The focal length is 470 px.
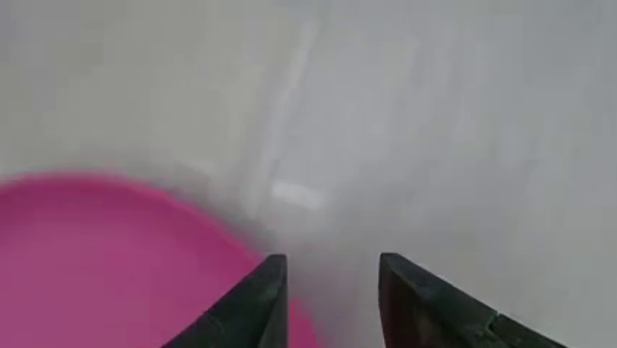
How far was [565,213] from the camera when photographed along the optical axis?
0.16m

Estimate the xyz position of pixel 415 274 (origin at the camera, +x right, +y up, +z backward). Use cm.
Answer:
(2.0, -1.9, -8.8)

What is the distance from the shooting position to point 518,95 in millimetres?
167

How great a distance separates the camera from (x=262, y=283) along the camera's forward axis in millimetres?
83

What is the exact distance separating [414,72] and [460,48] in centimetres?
1.8

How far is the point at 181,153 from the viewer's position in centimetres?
17.7

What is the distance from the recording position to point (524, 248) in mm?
163

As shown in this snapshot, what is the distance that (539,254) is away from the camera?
16.2cm

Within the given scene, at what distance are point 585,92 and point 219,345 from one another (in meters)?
0.16

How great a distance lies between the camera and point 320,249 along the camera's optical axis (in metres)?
0.17

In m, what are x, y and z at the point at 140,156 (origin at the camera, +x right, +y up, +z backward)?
(-0.064, 0.007, -0.178)

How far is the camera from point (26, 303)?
0.17m

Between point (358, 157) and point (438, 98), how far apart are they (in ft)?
0.12

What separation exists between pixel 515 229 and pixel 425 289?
9.7 centimetres

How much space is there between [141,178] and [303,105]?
2.64 inches

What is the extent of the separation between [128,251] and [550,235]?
0.15 m

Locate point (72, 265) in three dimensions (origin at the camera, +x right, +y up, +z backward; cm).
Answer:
(-8.8, -3.4, -17.1)

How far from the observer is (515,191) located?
0.17 m
